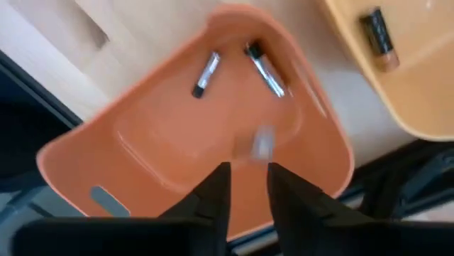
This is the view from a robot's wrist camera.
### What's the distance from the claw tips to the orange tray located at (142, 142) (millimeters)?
About 168 mm.

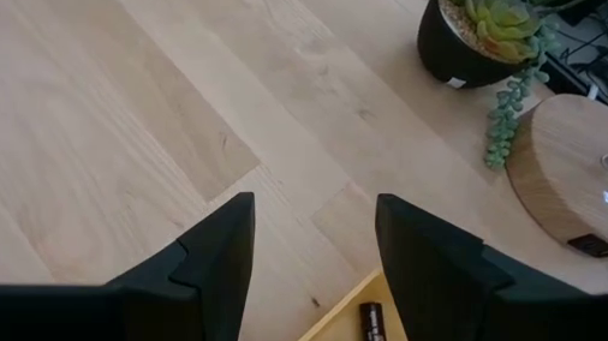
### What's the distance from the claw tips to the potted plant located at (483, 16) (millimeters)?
About 259 mm.

